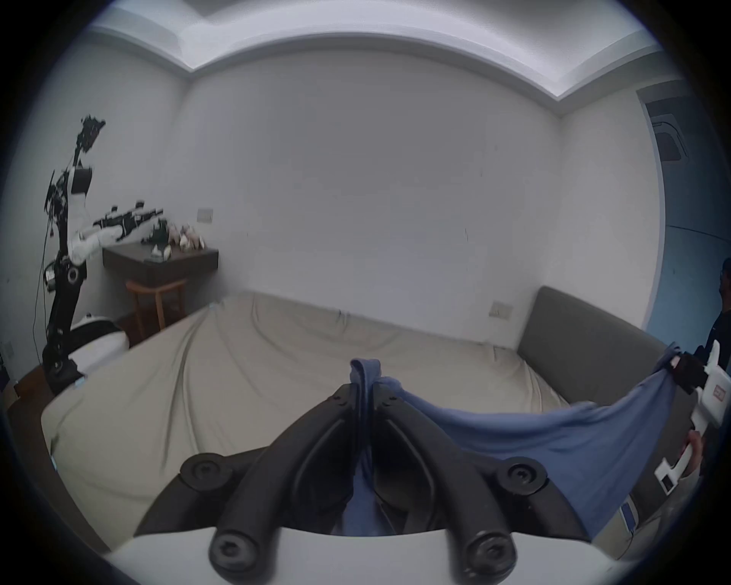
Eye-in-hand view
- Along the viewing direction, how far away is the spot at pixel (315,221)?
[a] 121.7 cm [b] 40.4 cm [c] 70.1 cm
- [a]
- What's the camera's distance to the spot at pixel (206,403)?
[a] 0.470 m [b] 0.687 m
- [a]
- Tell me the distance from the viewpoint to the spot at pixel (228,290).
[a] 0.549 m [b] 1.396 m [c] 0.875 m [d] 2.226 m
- [b]
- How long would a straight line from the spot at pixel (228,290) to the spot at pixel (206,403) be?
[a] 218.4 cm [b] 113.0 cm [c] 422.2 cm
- [b]
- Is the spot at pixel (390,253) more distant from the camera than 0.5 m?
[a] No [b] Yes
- [b]
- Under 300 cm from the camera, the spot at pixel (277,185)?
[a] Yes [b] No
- [a]
